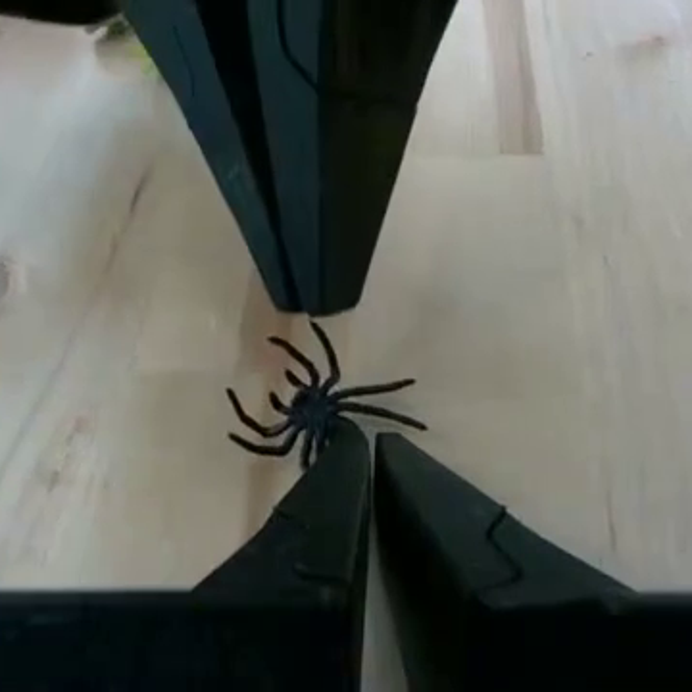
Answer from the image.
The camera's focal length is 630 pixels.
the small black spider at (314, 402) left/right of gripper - Left
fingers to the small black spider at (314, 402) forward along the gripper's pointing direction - 1.1 centimeters
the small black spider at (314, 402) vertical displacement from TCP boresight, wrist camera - Up: 0.6 centimeters
